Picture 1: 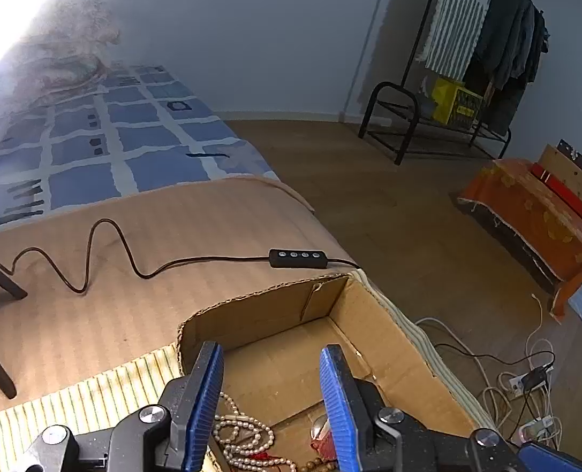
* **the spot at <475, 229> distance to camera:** 1.33 metres
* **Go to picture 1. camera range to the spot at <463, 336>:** 0.81 metres
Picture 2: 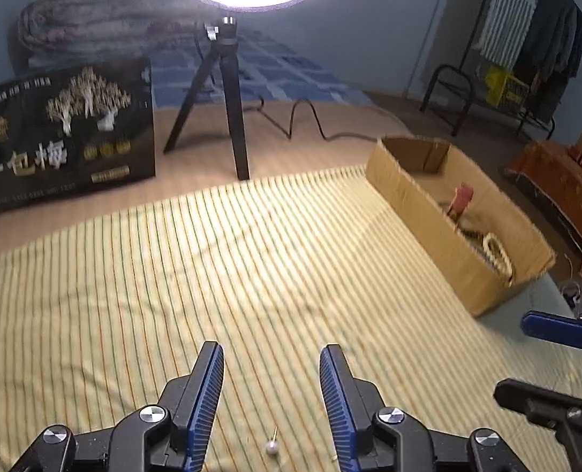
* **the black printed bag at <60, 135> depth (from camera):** 0.29 metres
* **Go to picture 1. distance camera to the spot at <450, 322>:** 0.84 metres
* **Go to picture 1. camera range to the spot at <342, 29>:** 1.56 metres
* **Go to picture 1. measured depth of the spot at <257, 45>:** 1.42 metres
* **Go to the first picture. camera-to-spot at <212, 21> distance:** 1.23 metres
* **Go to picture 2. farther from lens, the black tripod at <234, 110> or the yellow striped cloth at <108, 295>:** the black tripod
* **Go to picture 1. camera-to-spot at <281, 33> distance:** 1.43 metres
